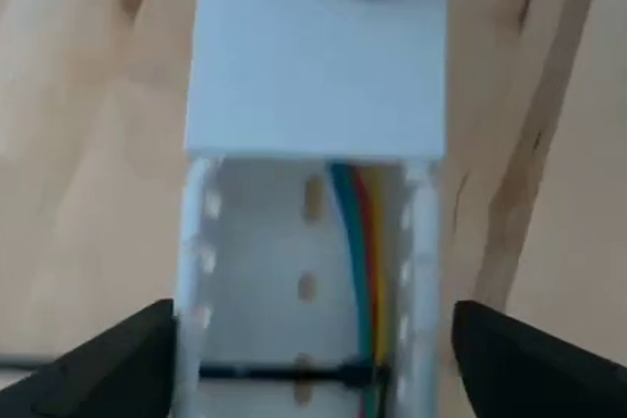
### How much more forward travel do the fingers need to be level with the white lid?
1.2 centimeters

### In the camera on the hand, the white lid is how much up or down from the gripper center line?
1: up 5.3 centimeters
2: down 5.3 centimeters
1: up 5.3 centimeters

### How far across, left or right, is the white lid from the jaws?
left 0.2 centimeters

